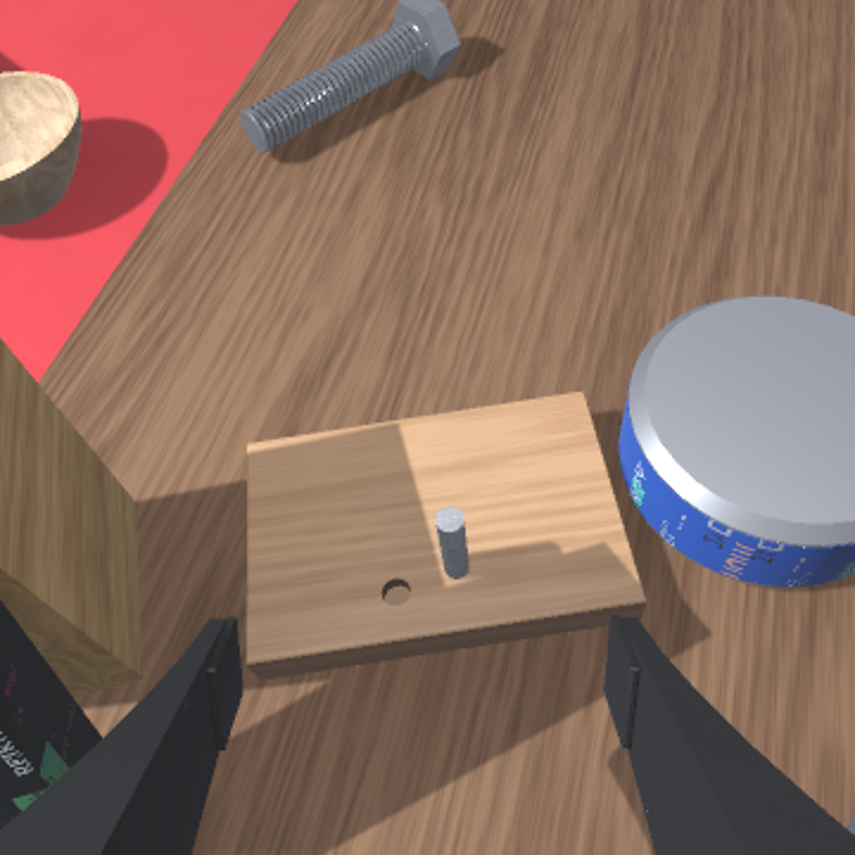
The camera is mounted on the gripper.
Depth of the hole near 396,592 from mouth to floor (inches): 0.2 in
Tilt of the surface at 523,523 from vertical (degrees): 90 degrees
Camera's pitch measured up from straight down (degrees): 35 degrees
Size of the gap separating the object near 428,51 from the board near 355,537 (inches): 6.0 in
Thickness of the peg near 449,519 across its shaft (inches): 0.3 in
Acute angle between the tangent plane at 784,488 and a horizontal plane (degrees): 0 degrees
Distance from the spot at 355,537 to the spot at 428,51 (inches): 9.8 in
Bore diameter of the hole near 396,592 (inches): 0.3 in
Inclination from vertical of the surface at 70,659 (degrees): 0 degrees
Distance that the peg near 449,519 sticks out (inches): 1.1 in
